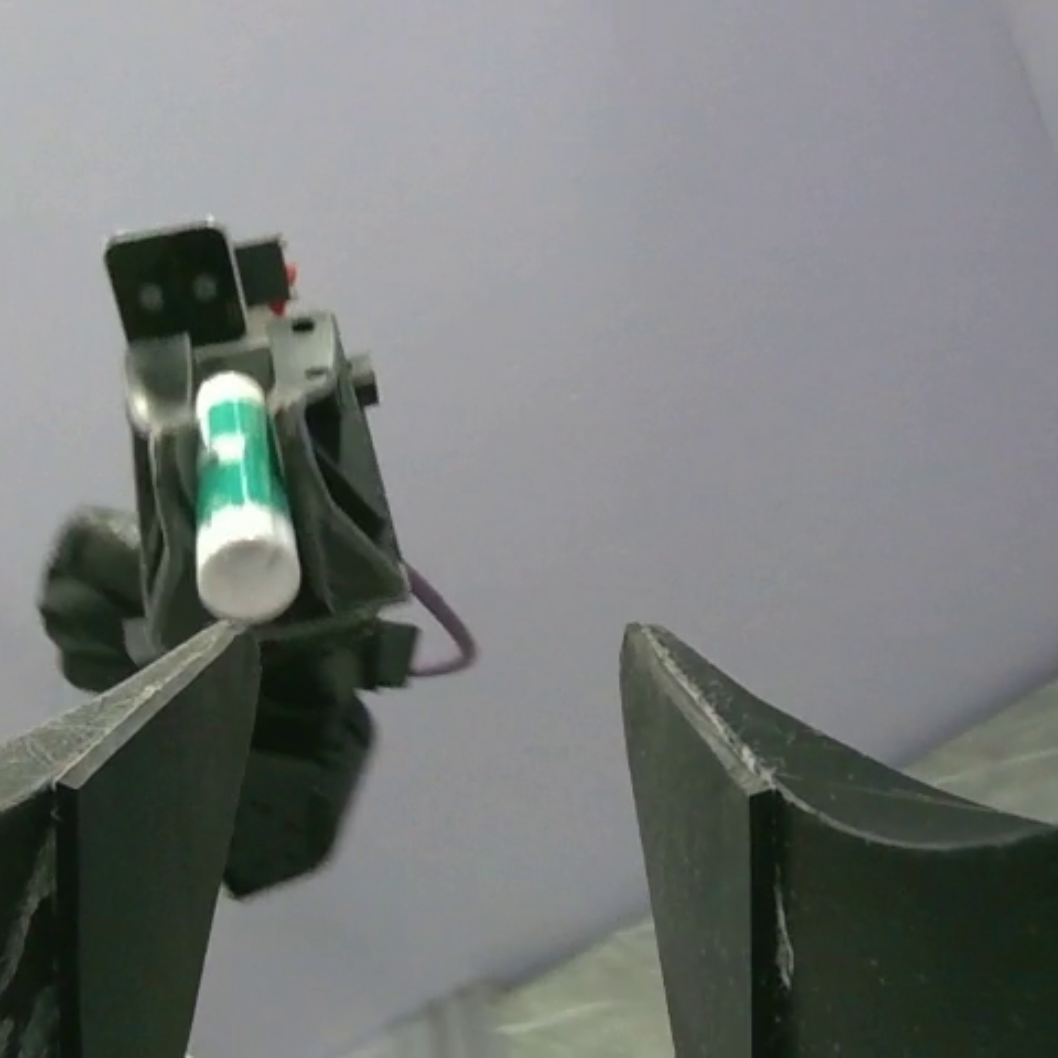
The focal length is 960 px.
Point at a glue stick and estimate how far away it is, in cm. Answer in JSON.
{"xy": [243, 519], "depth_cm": 18.5}
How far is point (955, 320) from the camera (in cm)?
76.4
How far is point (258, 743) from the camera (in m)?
0.36
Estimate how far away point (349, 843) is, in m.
0.78
